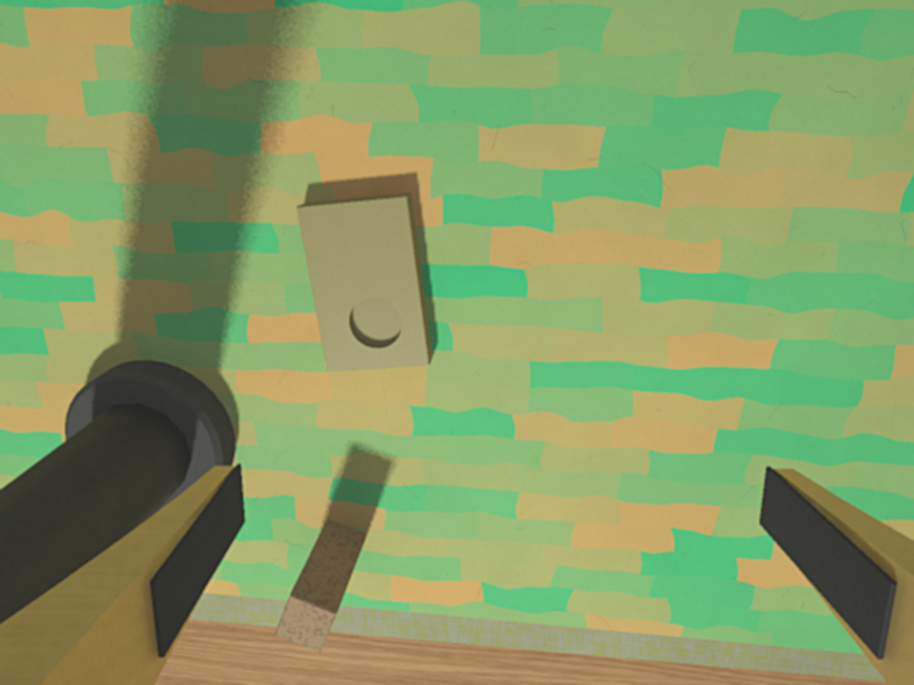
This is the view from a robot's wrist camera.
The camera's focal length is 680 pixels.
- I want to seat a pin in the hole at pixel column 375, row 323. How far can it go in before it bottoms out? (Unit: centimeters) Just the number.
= 0.4
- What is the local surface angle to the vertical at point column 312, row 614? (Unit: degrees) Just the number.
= 90
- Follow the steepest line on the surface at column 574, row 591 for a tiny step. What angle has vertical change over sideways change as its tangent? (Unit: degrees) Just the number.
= 0
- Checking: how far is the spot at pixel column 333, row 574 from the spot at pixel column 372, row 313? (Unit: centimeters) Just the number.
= 13.9
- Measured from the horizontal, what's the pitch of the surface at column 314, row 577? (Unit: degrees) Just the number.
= 90
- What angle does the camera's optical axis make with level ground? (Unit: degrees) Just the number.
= 69
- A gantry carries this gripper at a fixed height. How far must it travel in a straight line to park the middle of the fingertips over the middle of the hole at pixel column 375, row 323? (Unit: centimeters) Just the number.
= 8.0
